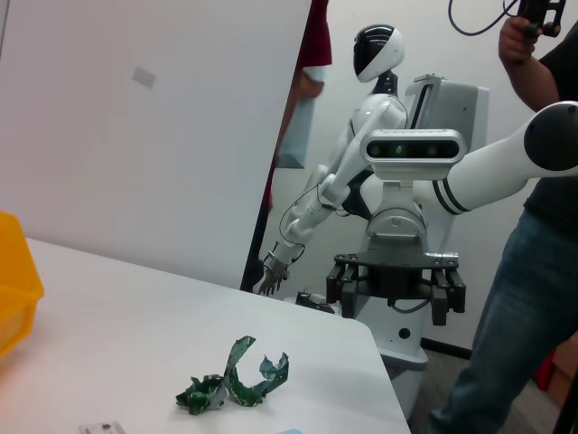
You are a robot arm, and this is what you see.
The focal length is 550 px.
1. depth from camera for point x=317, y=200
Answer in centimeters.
195.0 centimeters.
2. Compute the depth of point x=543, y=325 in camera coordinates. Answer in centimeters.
132.9 centimeters.
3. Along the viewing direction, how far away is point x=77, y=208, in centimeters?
79.9 centimeters.
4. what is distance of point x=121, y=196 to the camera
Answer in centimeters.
79.8 centimeters.
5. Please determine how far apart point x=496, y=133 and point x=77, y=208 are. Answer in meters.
2.374 meters.
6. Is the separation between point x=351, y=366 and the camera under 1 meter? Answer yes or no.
Yes.
